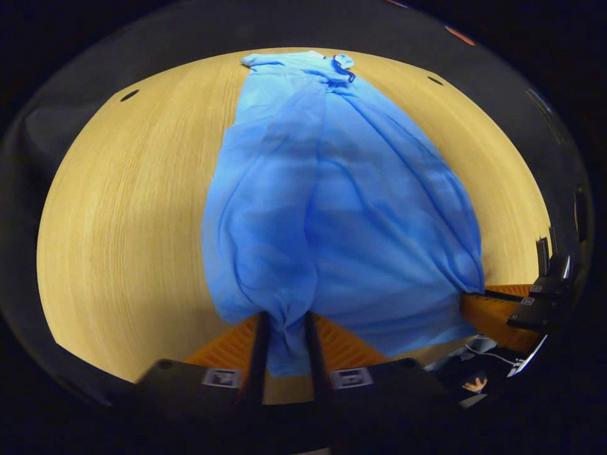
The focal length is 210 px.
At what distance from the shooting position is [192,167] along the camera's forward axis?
148mm

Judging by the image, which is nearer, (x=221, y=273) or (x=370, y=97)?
(x=221, y=273)

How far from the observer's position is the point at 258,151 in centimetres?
15.0

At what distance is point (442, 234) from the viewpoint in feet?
0.49

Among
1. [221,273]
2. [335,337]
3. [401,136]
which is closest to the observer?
[335,337]

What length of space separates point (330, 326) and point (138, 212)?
0.586 feet

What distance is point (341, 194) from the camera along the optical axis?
0.15 meters

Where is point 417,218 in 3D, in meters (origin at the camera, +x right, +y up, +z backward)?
(0.094, 0.008, -0.147)

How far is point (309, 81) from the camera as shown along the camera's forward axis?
0.638 ft

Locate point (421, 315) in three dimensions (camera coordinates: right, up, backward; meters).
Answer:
(0.096, -0.078, -0.127)

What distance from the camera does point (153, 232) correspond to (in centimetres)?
12.7

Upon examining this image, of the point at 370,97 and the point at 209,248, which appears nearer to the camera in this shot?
the point at 209,248

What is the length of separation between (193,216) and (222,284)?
0.06m

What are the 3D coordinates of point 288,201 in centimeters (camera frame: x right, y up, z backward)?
(-1.0, 2.0, -13.6)

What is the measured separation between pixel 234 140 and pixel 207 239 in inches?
4.01

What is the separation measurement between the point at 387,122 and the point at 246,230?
191 mm

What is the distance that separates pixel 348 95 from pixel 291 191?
170 millimetres

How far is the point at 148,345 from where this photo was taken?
0.10 meters

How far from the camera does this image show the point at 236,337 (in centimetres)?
9.0

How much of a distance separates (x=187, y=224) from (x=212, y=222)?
2.3 cm

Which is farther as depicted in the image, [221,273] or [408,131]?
[408,131]

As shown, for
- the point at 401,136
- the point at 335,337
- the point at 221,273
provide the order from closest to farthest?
1. the point at 335,337
2. the point at 221,273
3. the point at 401,136

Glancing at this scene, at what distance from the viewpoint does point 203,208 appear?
137 mm
